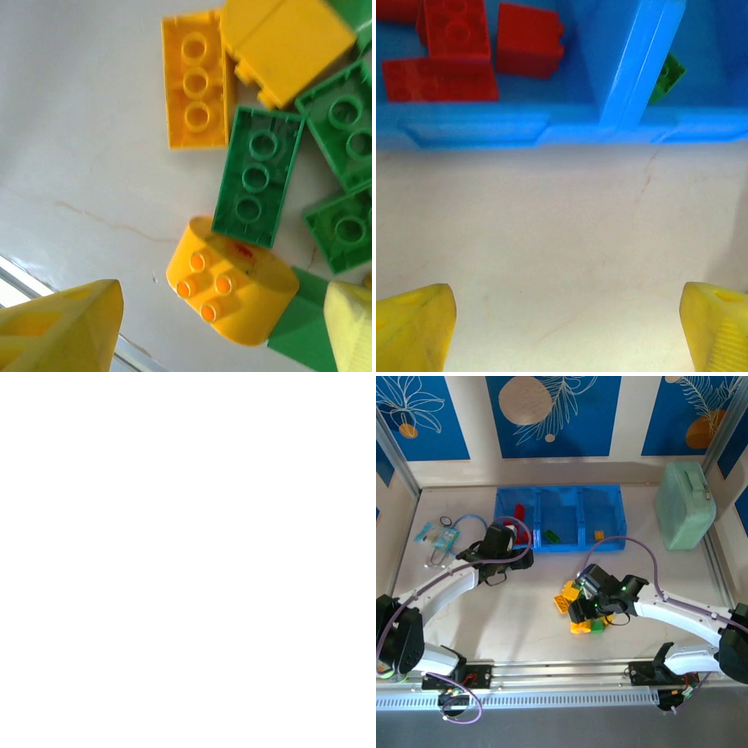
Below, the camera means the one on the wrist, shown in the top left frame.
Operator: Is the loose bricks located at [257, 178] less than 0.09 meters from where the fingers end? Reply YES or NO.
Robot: YES
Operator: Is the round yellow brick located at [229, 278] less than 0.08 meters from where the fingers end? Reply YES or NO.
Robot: YES
